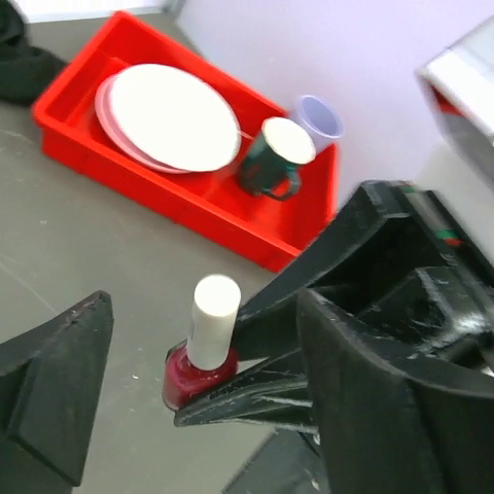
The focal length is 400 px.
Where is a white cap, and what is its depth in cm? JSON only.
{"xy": [217, 295], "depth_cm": 12.9}
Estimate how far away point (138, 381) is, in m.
0.456
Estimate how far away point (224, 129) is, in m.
0.649
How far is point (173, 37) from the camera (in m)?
0.823
